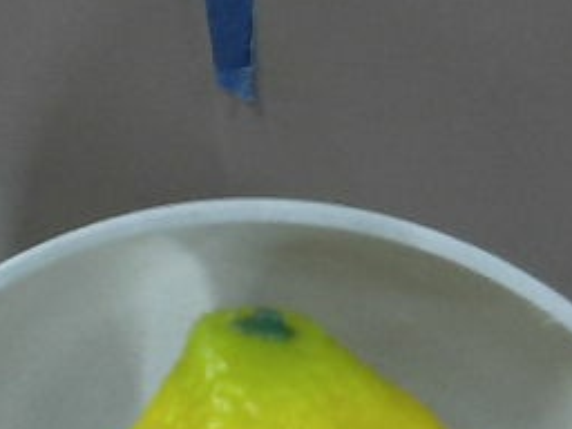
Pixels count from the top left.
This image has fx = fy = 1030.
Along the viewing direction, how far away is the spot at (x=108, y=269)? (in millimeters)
186

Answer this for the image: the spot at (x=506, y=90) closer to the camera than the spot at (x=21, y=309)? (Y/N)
N

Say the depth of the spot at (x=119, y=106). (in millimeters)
212

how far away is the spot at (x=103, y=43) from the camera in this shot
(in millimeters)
209

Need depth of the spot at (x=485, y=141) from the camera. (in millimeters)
215

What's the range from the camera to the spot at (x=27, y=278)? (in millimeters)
178

